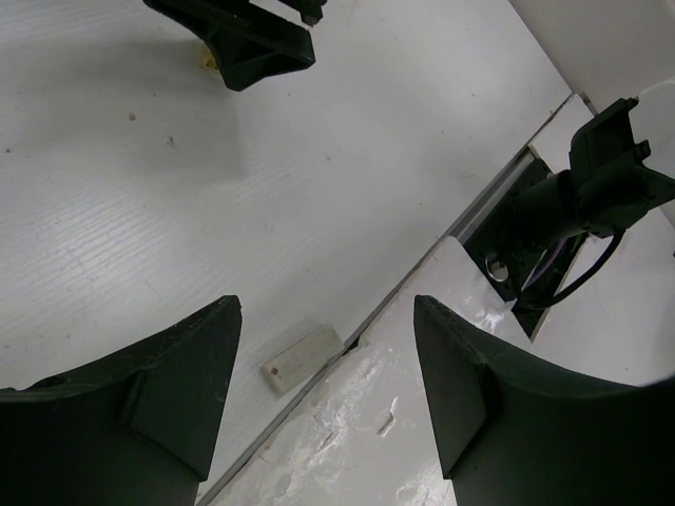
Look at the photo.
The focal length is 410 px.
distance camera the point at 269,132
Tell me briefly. Estimated at 12 in.
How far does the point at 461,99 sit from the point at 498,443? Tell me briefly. Just about 18 in.
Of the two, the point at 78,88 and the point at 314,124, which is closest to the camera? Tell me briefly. The nearer one is the point at 78,88.
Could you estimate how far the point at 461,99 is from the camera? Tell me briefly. It's 18 in away.
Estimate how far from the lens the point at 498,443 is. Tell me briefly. Maybe 3 in.
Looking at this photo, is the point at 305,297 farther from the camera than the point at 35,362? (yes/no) yes
